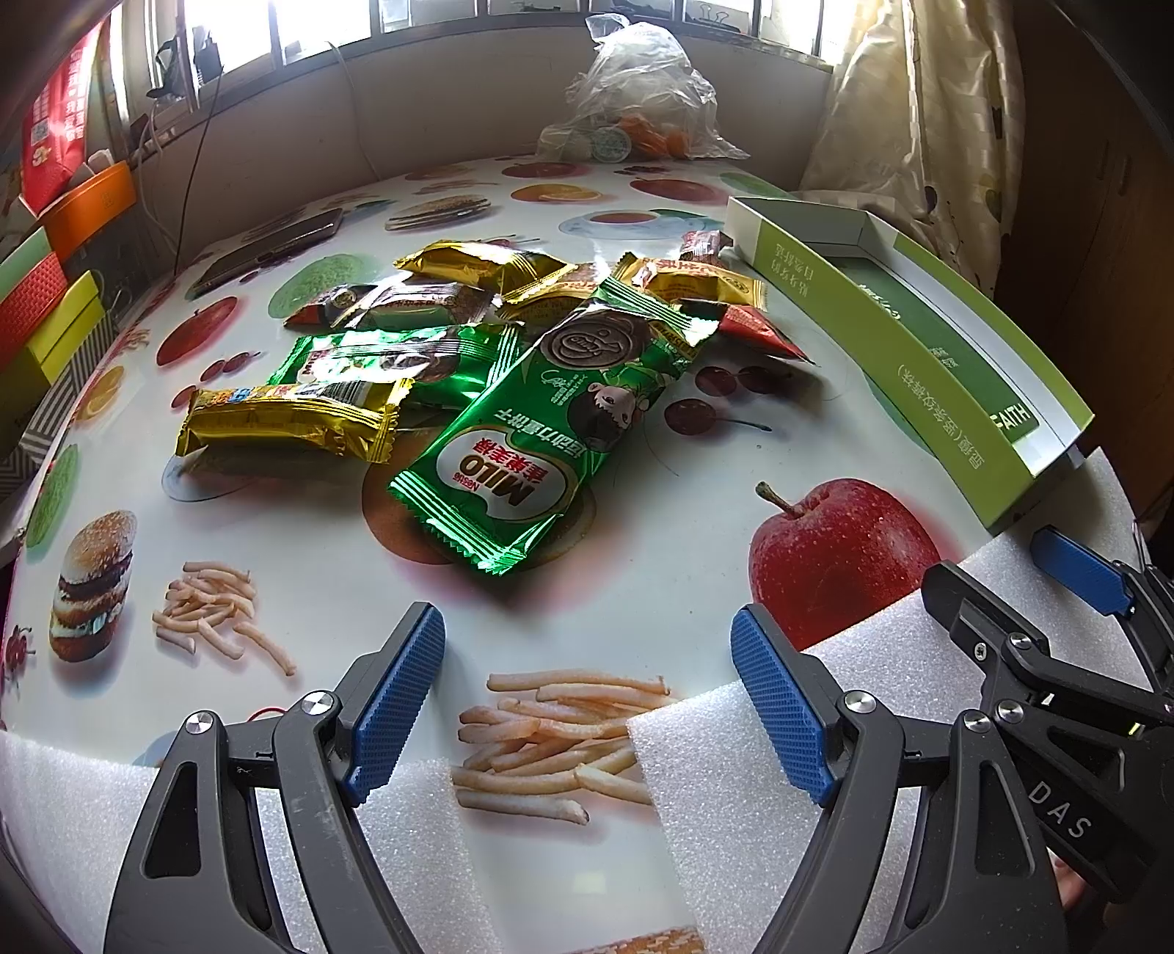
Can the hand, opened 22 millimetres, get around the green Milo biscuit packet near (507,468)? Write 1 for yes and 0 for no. 0
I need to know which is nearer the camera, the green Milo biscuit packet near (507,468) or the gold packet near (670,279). the green Milo biscuit packet
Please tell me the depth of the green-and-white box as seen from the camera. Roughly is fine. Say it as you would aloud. two hundred twenty-eight millimetres
